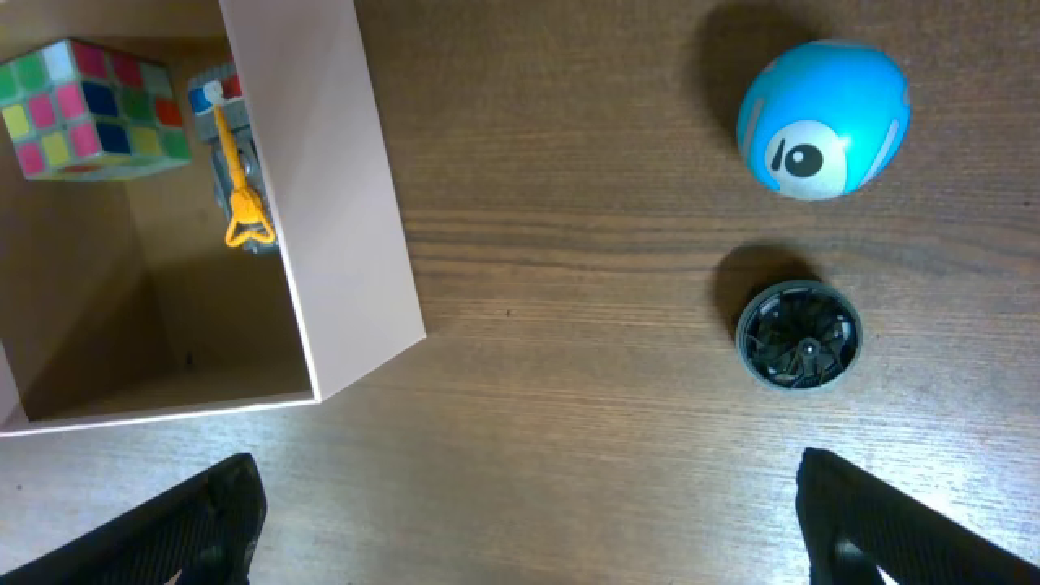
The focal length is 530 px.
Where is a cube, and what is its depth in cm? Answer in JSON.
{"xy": [90, 106], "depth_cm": 25.9}
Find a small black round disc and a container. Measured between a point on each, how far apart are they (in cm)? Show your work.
Small black round disc: at (798, 335), depth ~ 23.0 cm
Container: at (351, 212), depth ~ 24.3 cm
Gap in the image plane ~ 20.7 cm
Depth gap = 24.3 - 23.0 = 1.3 cm
Distance = sqrt(gap in the image plane**2 + depth gap**2) = sqrt(20.7**2 + 1.3**2) = 20.7 cm
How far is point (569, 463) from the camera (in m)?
0.30
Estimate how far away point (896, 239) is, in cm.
23.8
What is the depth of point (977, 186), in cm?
22.7
